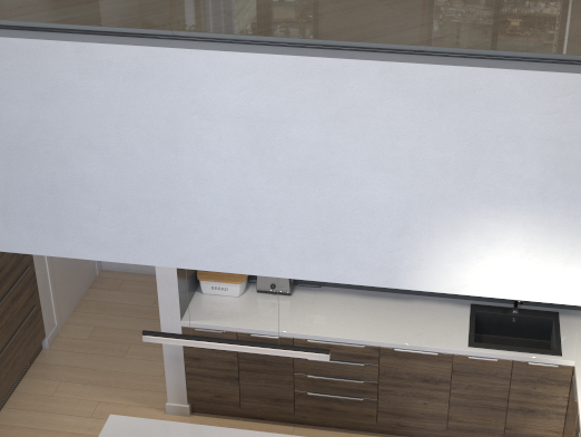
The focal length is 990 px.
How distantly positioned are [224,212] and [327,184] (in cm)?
49

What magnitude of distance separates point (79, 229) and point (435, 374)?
3.16 metres

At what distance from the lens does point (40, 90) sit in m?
4.18

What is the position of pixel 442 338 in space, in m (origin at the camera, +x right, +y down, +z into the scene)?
(1.04, 0.82, 6.74)

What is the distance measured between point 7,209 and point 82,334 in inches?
154

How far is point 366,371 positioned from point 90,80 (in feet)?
11.4

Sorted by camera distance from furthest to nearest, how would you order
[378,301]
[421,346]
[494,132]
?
[378,301], [421,346], [494,132]

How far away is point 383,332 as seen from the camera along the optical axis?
22.3 ft

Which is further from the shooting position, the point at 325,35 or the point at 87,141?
the point at 87,141

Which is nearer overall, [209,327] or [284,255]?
[284,255]

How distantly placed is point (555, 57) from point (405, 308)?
138 inches

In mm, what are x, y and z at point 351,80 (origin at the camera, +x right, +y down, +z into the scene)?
(241, -544, 3887)

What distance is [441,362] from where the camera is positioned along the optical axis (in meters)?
6.71

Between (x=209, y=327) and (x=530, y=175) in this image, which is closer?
(x=530, y=175)

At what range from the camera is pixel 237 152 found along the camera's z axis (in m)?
4.14

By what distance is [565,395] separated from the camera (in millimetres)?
6640

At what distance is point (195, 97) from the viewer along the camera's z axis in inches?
160

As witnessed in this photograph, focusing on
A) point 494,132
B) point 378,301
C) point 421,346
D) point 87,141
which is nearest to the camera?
point 494,132

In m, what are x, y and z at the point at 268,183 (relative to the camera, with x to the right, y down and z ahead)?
(-0.09, -0.15, 4.19)

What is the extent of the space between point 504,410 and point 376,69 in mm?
3707

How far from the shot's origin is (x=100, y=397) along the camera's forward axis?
298 inches

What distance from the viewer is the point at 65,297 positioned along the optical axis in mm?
8368

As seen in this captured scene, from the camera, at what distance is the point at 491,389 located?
6.73 metres
